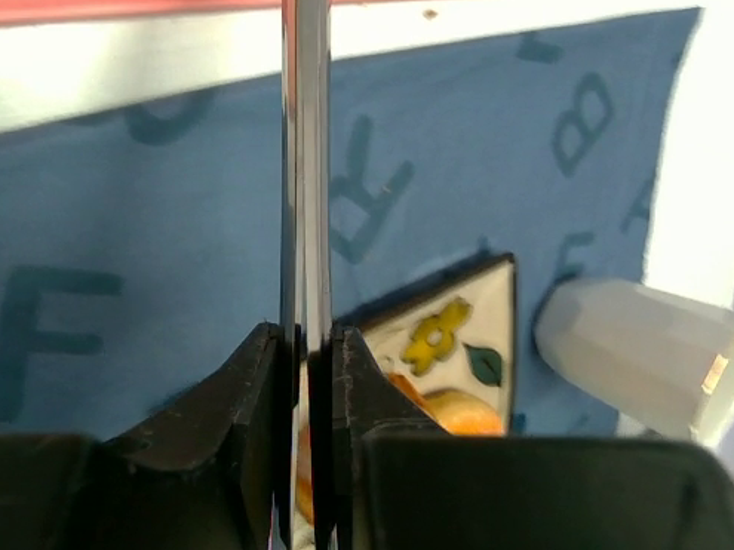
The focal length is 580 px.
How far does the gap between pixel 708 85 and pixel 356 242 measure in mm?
358

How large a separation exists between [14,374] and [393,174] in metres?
0.18

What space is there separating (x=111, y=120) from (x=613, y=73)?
30.3 centimetres

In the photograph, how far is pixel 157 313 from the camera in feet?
0.71

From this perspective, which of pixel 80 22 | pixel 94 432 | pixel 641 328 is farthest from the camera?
pixel 641 328

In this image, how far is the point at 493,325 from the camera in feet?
1.13

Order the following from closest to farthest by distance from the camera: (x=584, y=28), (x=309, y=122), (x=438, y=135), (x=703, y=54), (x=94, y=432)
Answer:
(x=309, y=122) < (x=94, y=432) < (x=438, y=135) < (x=584, y=28) < (x=703, y=54)

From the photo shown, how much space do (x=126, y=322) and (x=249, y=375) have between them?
0.405 ft

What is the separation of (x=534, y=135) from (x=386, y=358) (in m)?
0.15

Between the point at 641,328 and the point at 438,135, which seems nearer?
the point at 438,135

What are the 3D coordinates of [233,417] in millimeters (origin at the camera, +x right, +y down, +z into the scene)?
(-20, 21, 87)

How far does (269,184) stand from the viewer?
23.0 centimetres

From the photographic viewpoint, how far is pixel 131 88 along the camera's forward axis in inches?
7.31

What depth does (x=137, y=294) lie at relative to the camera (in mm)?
208

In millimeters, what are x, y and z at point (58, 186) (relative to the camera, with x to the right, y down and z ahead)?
(-98, -28, 178)

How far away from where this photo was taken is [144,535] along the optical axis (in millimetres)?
48

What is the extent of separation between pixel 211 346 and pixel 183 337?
0.01 m

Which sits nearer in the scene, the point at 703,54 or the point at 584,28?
the point at 584,28

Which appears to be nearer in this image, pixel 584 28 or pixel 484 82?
pixel 484 82

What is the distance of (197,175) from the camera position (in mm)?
208

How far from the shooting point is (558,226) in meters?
0.38

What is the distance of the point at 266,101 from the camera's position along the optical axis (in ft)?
0.71

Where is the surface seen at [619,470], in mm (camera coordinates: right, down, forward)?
(14, 11, 34)
